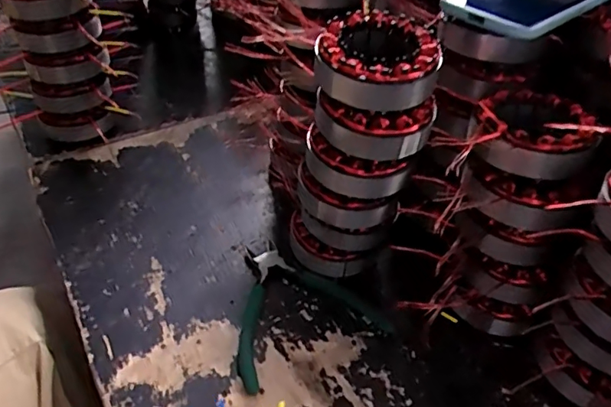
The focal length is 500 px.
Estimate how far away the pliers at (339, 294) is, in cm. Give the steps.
Opposite edges: (240, 329), (393, 329)
Physical size across the line of sight: about 13.9 cm
Apparent size = 393 - 240 = 153 px
Distance = focal length * physical size / apparent size = 500 * 13.9 / 153 = 45.4 cm
